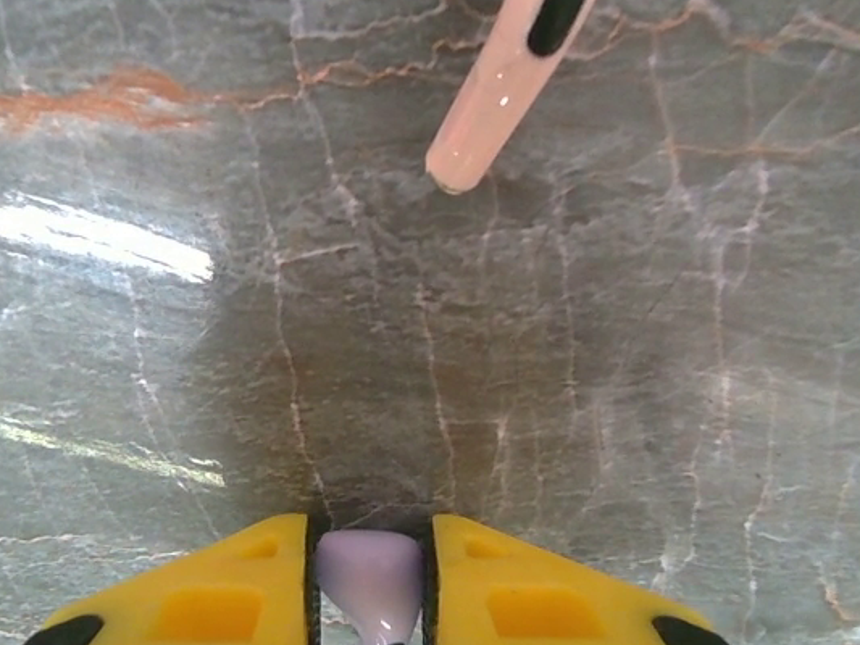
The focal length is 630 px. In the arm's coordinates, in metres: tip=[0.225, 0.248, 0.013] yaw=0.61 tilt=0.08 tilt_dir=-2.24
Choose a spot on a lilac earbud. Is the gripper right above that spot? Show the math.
Lilac earbud: at (363, 597)
Spot straight below the gripper: (376, 546)
Offset right in the image ≈ -0.002 m
Offset up in the image ≈ -0.002 m
Image right, in the arm's axes = (cos(yaw), sin(yaw)) = (cos(0.61), sin(0.61)) = (0.820, 0.573)
Image up, in the arm's axes = (-sin(yaw), cos(yaw)) = (-0.573, 0.820)
Move = offset right × image right + offset up × image up = -0.002 × (0.820, 0.573) + (-0.002) × (-0.573, 0.820) = (0.000, -0.003) m
New position = tip + move = (0.225, 0.248) + (0.000, -0.003) = (0.225, 0.245) m
Length of the move = √(0.000² + (-0.003)²) = 0.003 m
Lined up (within 0.02 m)? 0.003 < 0.02, so yes
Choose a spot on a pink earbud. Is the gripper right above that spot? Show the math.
Pink earbud: at (513, 65)
Spot straight below the gripper: (376, 546)
Offset right in the image ≈ 0.011 m
Offset up in the image ≈ 0.068 m
Image right, in the arm's axes = (cos(yaw), sin(yaw)) = (cos(0.61), sin(0.61)) = (0.820, 0.573)
Image up, in the arm's axes = (-sin(yaw), cos(yaw)) = (-0.573, 0.820)
Move = offset right × image right + offset up × image up = 0.011 × (0.820, 0.573) + 0.068 × (-0.573, 0.820) = (-0.030, 0.062) m
New position = tip + move = (0.225, 0.248) + (-0.030, 0.062) = (0.195, 0.310) m
Length of the move = √((-0.030)² + 0.062²) = 0.069 m
Lined up (within 0.02 m)? 0.069 ≥ 0.02, so no
